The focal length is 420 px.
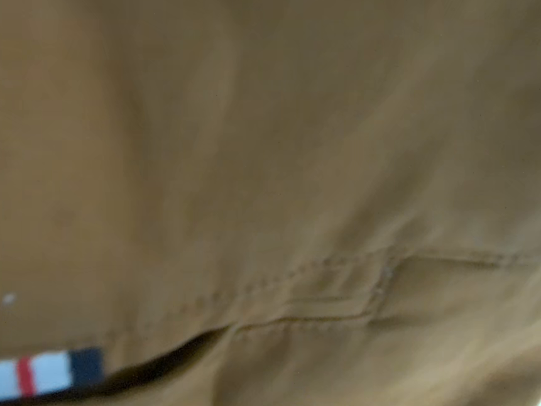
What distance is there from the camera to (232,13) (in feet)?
0.22

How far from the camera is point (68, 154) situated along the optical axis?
0.06 m

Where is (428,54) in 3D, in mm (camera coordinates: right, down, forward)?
(27, -25, 90)

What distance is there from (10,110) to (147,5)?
0.080 ft

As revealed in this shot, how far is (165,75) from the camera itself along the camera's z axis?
0.06 metres

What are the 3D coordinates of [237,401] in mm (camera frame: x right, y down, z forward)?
(-9, 47, 108)

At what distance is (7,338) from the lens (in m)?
0.06

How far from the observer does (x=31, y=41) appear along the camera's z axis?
51 millimetres

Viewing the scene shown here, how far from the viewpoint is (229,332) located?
0.327 feet

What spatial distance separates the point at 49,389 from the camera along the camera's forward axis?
0.07 metres

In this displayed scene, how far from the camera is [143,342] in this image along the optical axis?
0.08 m

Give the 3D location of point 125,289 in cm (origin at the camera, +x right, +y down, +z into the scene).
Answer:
(-2.7, 1.5, 7.6)

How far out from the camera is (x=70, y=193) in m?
0.06

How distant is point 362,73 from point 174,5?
38 millimetres

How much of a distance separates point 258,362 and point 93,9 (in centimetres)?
8.6
